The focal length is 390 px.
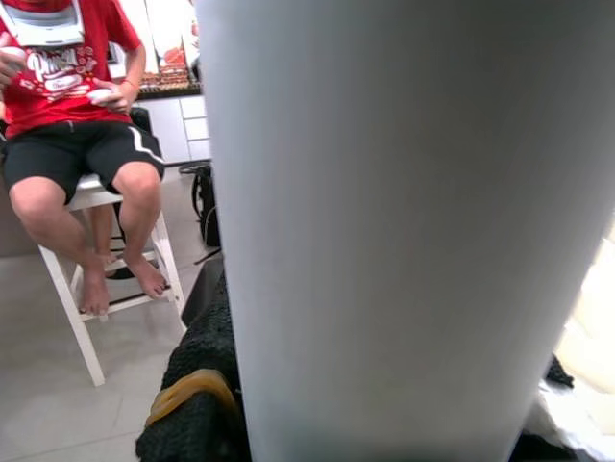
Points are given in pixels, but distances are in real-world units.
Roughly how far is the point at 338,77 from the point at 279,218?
1.8 cm

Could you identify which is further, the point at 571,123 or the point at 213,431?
the point at 213,431

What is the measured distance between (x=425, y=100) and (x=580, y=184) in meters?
0.022

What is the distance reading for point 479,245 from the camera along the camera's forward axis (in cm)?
4.6

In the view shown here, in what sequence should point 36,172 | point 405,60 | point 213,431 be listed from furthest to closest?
1. point 36,172
2. point 213,431
3. point 405,60

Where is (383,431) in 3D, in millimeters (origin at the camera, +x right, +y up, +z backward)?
(12, -32, -61)

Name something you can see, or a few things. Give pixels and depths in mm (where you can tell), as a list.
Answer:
- leg (404, 232): 45 mm
- red shirt (67, 87)
- white stool (82, 206)

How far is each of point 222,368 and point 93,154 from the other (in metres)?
1.038

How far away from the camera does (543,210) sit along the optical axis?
1.78 inches

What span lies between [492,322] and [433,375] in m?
0.012

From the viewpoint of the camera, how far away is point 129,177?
915mm

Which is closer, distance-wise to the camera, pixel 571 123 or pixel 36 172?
pixel 571 123

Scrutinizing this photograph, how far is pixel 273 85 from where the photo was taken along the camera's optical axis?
43mm

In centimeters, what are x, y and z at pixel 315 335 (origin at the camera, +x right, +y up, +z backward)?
(0.1, -1.6, -5.5)

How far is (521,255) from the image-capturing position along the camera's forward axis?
0.156ft

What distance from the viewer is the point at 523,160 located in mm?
42

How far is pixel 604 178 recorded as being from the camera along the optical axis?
45 millimetres

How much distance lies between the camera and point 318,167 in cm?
4.4
